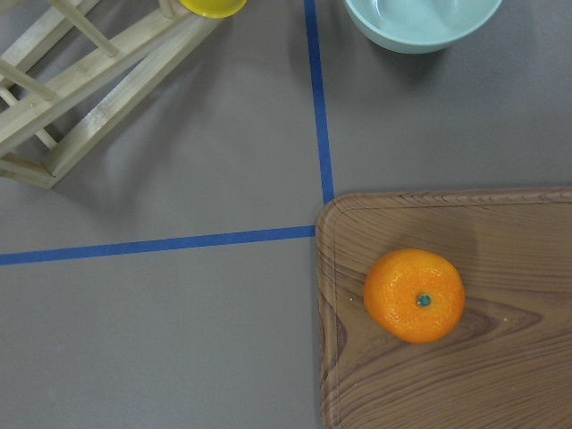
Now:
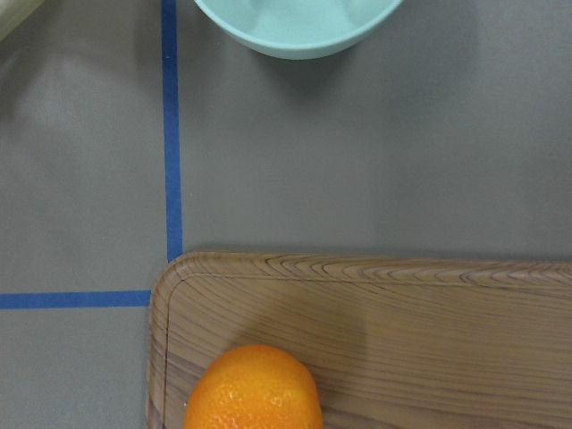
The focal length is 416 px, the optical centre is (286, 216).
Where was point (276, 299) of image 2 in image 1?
[410, 221]
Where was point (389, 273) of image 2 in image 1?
[489, 198]
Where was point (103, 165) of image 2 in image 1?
[272, 138]
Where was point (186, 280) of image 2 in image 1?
[345, 212]
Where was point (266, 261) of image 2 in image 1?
[401, 196]
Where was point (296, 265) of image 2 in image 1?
[422, 197]
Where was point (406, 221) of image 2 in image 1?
[494, 163]
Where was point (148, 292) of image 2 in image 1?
[312, 226]
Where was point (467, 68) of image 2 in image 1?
[528, 55]
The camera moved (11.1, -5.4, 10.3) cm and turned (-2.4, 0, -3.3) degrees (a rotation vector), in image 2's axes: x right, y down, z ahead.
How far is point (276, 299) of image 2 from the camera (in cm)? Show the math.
Match in image 1: (410, 221)
Lens distortion: small
Without the rotation = (410, 221) rotated by (2.4, 0, 3.3) degrees = (410, 211)
Parallax in x = 410 - 276 = 134 px
Pixels from centre = 410 - 286 = 124 px
Depth = (focal length * move right - pixels from centre * move ahead) / parallax = (416 * 11.1 - 124 * 10.3) / 134 = (4617.6 - 1277.2) / 134 = 3340.4 / 134 = 24.9 cm
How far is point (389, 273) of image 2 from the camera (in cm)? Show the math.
Match in image 1: (489, 198)
Lens distortion: small
Without the rotation = (489, 198) rotated by (2.4, 0, 3.3) degrees = (491, 192)
Parallax in x = 491 - 389 = 102 px
Pixels from centre = 491 - 286 = 205 px
Depth = (focal length * move right - pixels from centre * move ahead) / parallax = (416 * 11.1 - 205 * 10.3) / 102 = (4617.6 - 2111.5) / 102 = 2506.1 / 102 = 24.6 cm
